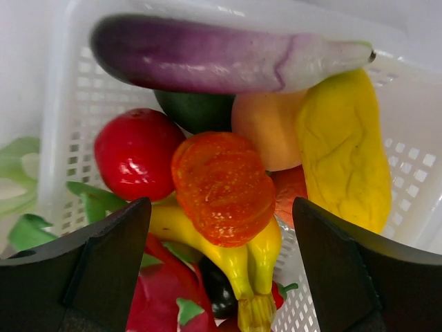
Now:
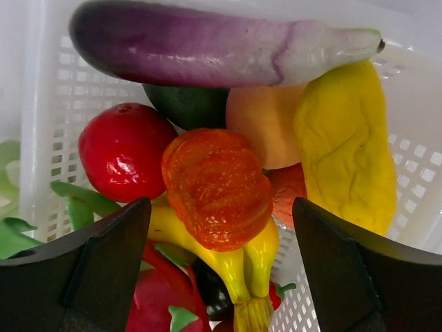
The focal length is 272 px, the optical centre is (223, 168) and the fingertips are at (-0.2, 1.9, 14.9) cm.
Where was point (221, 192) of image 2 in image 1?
[227, 189]
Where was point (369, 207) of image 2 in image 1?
[365, 204]
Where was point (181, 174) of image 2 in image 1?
[190, 173]
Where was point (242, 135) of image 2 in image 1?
[247, 138]
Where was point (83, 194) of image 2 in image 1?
[96, 193]
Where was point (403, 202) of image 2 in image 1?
[398, 201]
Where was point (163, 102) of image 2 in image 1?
[173, 108]
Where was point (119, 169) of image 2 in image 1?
[131, 169]
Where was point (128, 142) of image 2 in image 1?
[141, 144]
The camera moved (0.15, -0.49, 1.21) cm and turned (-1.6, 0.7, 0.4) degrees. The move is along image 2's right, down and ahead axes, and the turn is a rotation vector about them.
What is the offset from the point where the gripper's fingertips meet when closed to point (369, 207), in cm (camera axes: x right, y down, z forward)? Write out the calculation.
Same point in image 1: (365, 204)
Lens distortion: small
Corrected for the turn = (365, 204) rotated by (1.6, -0.7, -0.4) degrees = (361, 195)
Shift in y = 195 - 207 = -12 px
Pixels from centre = 195 - 168 = 27 px
Depth = (focal length * move down - pixels from centre * move ahead) / shift = (272 * (-0.49) - 27 * 1.21) / (-12) = (-133.28 - 32.67) / (-12) = -165.95 / (-12) = 13.8 cm
Right of the camera = (x - centre x) * depth / focal length = (369 - 223) * 13.8 / 272 = 7.4 cm
Down from the camera = (y - centre y) * depth / focal length = (207 - 168) * 13.8 / 272 = 2.0 cm
From the fingertips = (right, down, depth) - fingertips = (7.4, 2.0, 13.8) - (-0.2, 1.9, 14.9) = (7.6, 0.1, -1.1) cm
Would the fingertips close on that exact spot? no
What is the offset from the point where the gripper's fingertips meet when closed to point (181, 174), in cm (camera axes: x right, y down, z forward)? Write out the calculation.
Same point in image 1: (190, 173)
Lens distortion: small
Corrected for the turn = (190, 173) rotated by (1.6, -0.7, -0.4) degrees = (187, 166)
Shift in y = 166 - 174 = -8 px, too small to triangulate
Depth by eye ~ 15.3 cm
Right of the camera = (x - centre x) * depth / focal length = (181 - 223) * 15.3 / 272 = -2.4 cm
Down from the camera = (y - centre y) * depth / focal length = (174 - 168) * 15.3 / 272 = 0.3 cm
From the fingertips = (right, down, depth) - fingertips = (-2.4, 0.3, 15.3) - (-0.2, 1.9, 14.9) = (-2.2, -1.6, 0.4) cm
Would the fingertips close on that exact spot? maybe
